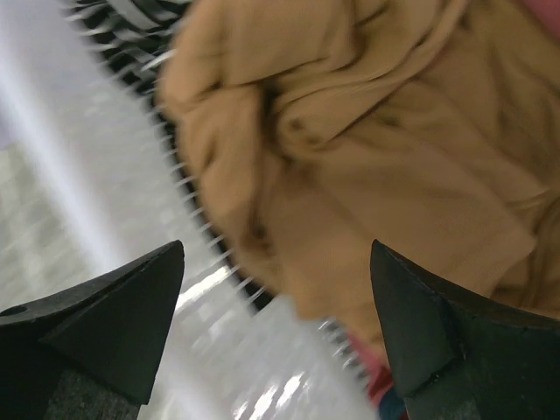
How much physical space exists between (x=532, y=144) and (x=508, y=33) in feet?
0.192

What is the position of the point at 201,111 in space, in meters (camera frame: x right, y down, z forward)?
(-0.039, -0.044, 0.157)

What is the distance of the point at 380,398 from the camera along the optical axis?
204mm

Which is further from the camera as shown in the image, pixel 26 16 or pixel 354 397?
pixel 354 397

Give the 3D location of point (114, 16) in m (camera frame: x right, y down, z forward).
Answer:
(-0.078, -0.087, 0.153)

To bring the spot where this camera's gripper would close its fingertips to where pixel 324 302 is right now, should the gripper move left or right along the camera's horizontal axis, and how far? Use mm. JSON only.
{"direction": "right", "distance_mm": 26}

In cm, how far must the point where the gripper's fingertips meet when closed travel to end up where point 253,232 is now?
2.9

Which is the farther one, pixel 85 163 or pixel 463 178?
pixel 85 163

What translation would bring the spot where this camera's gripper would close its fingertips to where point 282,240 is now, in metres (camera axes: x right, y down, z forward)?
(0.003, -0.002, 0.031)

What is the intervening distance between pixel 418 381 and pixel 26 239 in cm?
28.0

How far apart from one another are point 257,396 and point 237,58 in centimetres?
21.9

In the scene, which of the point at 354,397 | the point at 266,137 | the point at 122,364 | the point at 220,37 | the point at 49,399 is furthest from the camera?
the point at 354,397

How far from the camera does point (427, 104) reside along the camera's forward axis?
0.173 metres

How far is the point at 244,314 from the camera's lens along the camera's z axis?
24.1 cm

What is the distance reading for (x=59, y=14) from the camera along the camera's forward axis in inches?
7.68

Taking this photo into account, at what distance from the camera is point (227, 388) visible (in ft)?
0.796

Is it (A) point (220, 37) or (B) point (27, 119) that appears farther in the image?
(B) point (27, 119)

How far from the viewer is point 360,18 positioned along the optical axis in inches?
5.01

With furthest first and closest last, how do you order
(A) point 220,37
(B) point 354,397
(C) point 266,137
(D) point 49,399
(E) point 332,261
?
(B) point 354,397 > (E) point 332,261 > (C) point 266,137 > (A) point 220,37 > (D) point 49,399

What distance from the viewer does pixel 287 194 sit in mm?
175

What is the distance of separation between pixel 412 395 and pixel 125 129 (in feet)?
0.783

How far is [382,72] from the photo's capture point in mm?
143

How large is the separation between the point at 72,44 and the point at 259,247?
18.0 centimetres

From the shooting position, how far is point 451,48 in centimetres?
17.6

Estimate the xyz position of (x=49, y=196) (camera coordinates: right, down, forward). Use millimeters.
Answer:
(-175, -9, 251)

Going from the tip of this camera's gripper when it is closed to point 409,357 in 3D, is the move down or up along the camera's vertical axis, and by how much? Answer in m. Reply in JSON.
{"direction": "down", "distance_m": 0.026}

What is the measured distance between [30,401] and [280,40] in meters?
0.125
